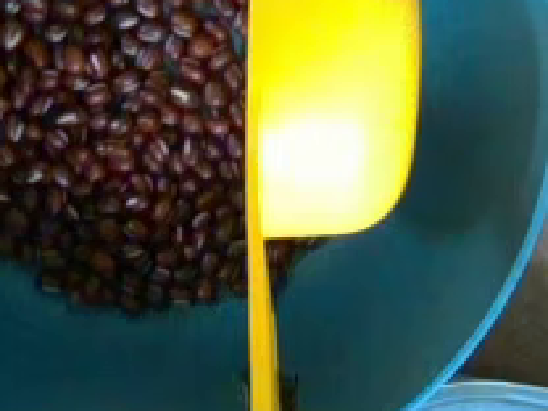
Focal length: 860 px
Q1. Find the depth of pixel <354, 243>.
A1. 22.5 centimetres

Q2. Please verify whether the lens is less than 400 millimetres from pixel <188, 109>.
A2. yes

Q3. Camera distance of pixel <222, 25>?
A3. 21.6 centimetres

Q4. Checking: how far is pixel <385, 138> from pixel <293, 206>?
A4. 1.9 centimetres

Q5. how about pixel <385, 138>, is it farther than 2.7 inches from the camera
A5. yes

